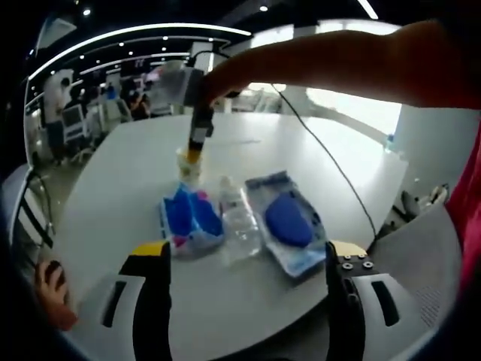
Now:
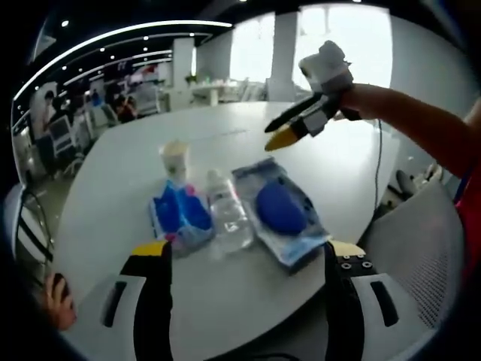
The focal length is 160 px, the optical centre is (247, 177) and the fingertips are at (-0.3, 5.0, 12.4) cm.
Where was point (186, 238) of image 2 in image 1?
[196, 242]
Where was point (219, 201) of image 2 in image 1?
[232, 209]
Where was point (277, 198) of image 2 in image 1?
[287, 211]
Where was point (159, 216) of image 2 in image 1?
[169, 218]
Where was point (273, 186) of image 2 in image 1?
[284, 199]
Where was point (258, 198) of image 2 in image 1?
[269, 210]
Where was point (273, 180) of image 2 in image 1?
[285, 194]
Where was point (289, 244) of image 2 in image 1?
[296, 256]
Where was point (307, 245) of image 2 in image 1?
[313, 258]
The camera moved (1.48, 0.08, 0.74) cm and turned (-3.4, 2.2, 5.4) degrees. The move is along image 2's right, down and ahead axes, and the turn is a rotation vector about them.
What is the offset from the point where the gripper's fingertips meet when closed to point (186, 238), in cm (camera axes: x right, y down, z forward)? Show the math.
Same point in image 1: (196, 242)
Lens distortion: too large to triangulate
Depth: about 21.3 cm
Right of the camera: about -9.0 cm
Down from the camera: about 9.0 cm
Offset = (right, down, depth) - fingertips = (-9.0, 9.0, 21.3) - (-0.3, 5.0, 12.4) = (-8.7, 4.0, 8.9) cm
Would closing now pinch that exact spot? no
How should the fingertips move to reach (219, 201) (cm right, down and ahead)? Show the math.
Same point in image 1: (232, 209)
Lens distortion: small
Without the rotation = (232, 209) rotated by (3.4, -2.2, -5.4) degrees = (229, 201)
Disparity in x = 229 - 219 = 10 px
Pixels from centre = 229 - 247 = -18 px
Depth = (focal length * move right - pixels from centre * move ahead) / disparity = (160 * 1.48 - (-18) * 0.74) / 10 = (236.8 - (-13.32)) / 10 = 250.12 / 10 = 25.0 cm
Right of the camera = (x - centre x) * depth / focal length = (219 - 247) * 25.0 / 160 = -4.4 cm
Down from the camera = (y - centre y) * depth / focal length = (201 - 177) * 25.0 / 160 = 3.8 cm
Offset = (right, down, depth) - fingertips = (-4.4, 3.8, 25.0) - (-0.3, 5.0, 12.4) = (-4.1, -1.2, 12.6) cm
Would closing now pinch that exact spot? no
